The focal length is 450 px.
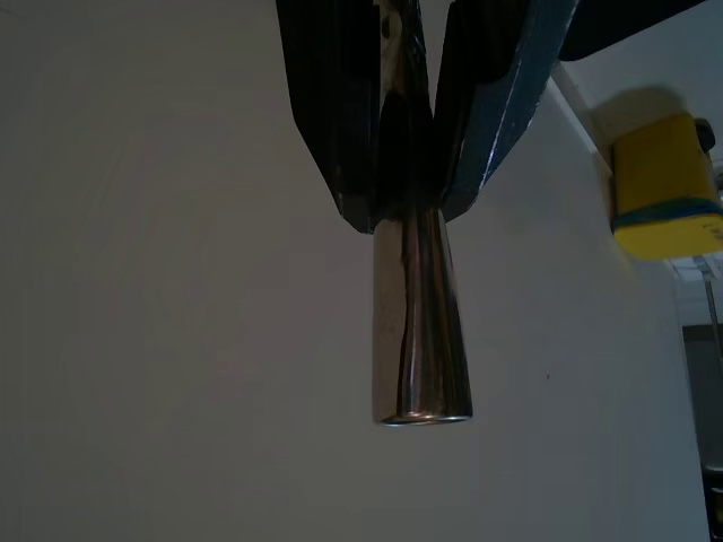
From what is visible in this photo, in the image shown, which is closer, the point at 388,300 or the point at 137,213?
the point at 388,300

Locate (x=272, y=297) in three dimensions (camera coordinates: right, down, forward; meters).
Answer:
(-0.061, 0.013, 0.312)

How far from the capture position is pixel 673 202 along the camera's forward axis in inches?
34.14

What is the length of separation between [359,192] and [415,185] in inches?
0.42

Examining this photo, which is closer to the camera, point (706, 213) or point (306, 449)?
point (306, 449)

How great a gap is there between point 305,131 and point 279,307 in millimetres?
251

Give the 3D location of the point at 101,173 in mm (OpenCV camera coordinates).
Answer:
(-145, -59, 249)

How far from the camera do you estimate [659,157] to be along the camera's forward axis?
91.7 cm

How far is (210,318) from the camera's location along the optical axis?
0.277m

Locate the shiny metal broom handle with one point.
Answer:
(420,328)

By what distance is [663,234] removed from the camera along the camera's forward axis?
90.5cm

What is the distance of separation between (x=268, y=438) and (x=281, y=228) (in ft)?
0.478

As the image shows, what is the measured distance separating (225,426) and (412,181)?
0.234 meters

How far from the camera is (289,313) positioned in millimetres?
320

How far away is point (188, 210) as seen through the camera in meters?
0.281

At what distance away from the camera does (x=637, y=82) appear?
2.845 feet

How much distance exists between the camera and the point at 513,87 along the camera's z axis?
6.4 cm

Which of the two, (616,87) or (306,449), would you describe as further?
(616,87)
